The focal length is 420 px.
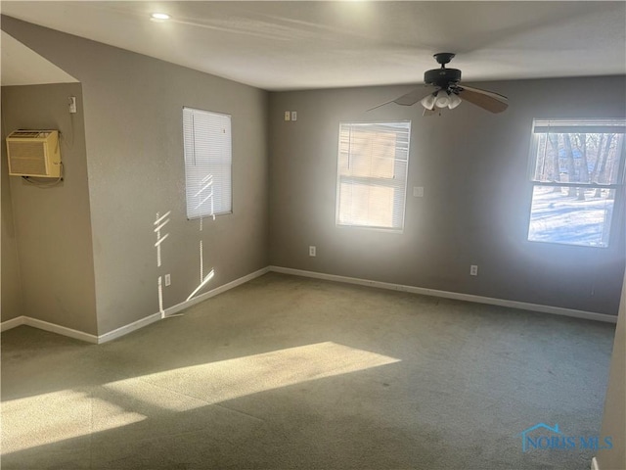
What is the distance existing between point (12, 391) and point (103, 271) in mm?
1033

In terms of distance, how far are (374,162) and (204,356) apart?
301 centimetres

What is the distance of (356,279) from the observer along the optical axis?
17.6ft

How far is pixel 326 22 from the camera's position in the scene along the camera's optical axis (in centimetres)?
249

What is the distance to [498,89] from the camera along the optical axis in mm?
4332

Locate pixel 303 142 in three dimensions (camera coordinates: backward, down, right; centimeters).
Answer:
(-535, -118, -12)

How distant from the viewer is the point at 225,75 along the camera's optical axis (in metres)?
4.40

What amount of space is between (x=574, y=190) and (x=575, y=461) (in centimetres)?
286

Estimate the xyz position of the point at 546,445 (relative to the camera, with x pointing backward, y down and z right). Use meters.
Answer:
(-2.35, 1.18, 1.31)

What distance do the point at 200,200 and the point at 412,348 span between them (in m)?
2.59

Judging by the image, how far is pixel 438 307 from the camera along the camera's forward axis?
4.53 metres

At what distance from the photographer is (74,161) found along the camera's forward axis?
326cm

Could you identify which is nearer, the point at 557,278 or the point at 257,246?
the point at 557,278

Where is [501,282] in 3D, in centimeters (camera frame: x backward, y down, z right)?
(-463, 52, 208)

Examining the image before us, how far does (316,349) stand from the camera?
11.5 feet

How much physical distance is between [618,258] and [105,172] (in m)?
4.78

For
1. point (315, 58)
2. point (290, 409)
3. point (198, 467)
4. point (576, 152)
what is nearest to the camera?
point (198, 467)

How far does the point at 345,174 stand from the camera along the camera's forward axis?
5250 millimetres

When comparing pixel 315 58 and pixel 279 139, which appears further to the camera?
pixel 279 139

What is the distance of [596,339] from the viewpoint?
378cm

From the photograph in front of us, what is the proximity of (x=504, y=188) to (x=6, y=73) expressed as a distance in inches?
182

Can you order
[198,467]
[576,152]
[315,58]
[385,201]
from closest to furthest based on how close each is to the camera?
1. [198,467]
2. [315,58]
3. [576,152]
4. [385,201]
